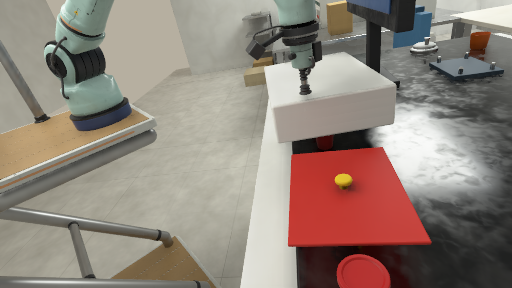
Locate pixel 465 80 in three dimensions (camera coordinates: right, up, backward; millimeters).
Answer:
(656, 199, -865)

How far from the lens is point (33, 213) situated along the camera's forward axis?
1049 millimetres

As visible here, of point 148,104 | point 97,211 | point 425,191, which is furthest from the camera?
point 148,104

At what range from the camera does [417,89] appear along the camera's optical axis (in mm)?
873

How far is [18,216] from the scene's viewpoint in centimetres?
101.5

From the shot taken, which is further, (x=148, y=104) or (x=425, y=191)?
(x=148, y=104)

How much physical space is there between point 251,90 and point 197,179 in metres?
2.094

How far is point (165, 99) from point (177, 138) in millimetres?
1643

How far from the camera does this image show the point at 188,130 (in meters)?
3.157

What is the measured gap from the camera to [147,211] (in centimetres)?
200.6

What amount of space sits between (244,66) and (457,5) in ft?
12.124

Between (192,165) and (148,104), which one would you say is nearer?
(192,165)

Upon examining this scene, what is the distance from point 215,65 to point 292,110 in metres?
5.121

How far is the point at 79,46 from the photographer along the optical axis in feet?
2.326

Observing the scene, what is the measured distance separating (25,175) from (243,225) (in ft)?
4.051

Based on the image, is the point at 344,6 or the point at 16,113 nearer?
the point at 344,6

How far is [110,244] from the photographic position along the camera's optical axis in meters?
1.780

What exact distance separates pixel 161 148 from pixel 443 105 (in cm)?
260.1

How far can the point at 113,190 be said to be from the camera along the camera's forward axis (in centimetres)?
233.8

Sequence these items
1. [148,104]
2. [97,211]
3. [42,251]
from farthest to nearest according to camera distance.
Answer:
[148,104]
[97,211]
[42,251]

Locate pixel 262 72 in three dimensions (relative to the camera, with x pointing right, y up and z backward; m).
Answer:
(0.096, 1.051, -4.065)

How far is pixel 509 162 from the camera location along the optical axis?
1.691ft

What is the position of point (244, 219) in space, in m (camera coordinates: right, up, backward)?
(-0.073, -0.479, -1.754)
